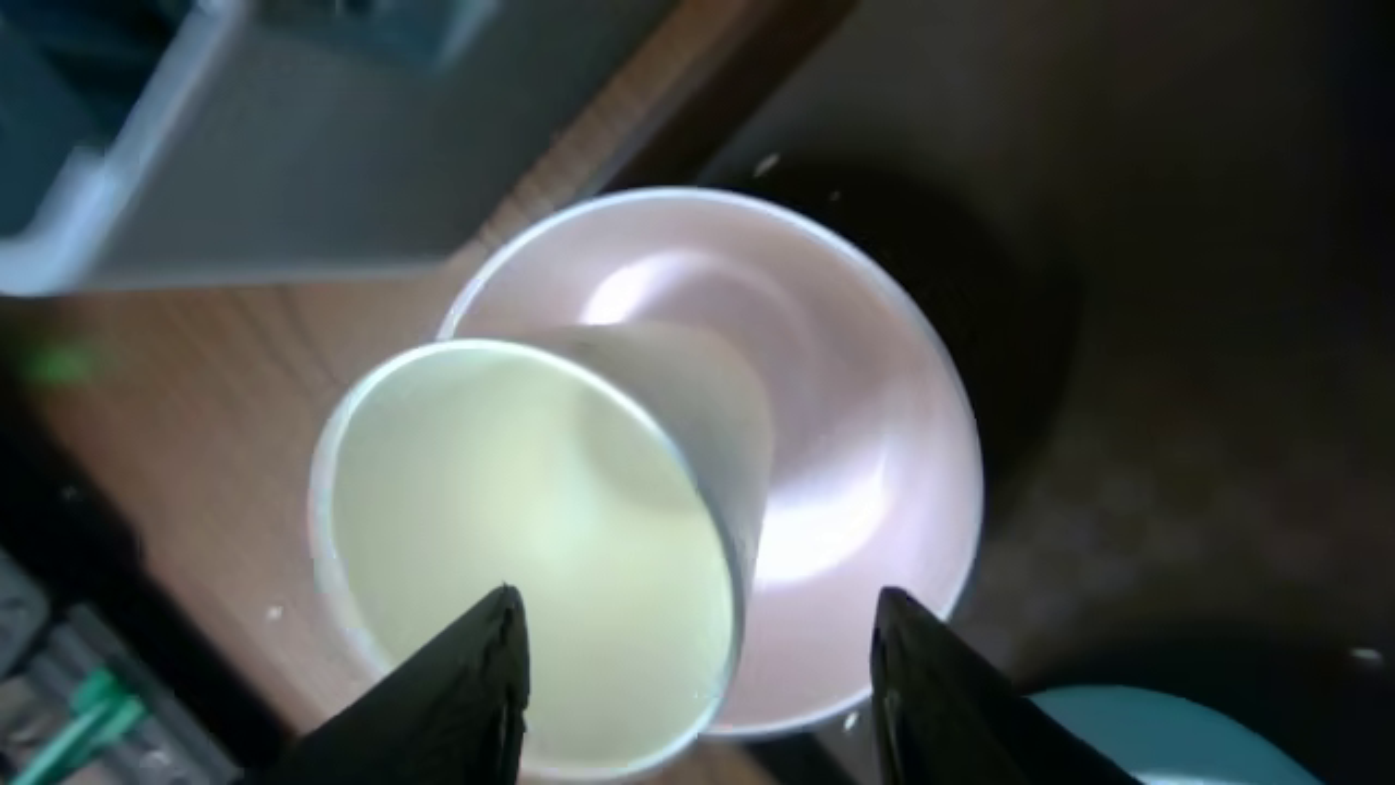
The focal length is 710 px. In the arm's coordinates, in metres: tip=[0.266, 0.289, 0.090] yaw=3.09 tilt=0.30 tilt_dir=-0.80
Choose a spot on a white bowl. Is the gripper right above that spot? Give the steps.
White bowl: at (851, 480)
Spot straight below the gripper: (768, 458)
Gap right in the image ≈ 0.020 m
Gap up in the image ≈ -0.003 m
Image right, in the arm's axes = (cos(yaw), sin(yaw)) = (cos(3.09), sin(3.09)) = (-0.999, 0.052)
Image up, in the arm's axes = (-sin(yaw), cos(yaw)) = (-0.052, -0.999)
Move = gap right × image right + gap up × image up = 0.020 × (-0.999, 0.052) + (-0.003) × (-0.052, -0.999) = (-0.020, 0.004) m
Target = tip + move = (0.266, 0.289) + (-0.020, 0.004) = (0.246, 0.293) m
Distance to move = √((-0.020)² + 0.004²) = 0.02040 m
Lined up (within 0.02 m)? 0.02040 ≥ 0.02, so no
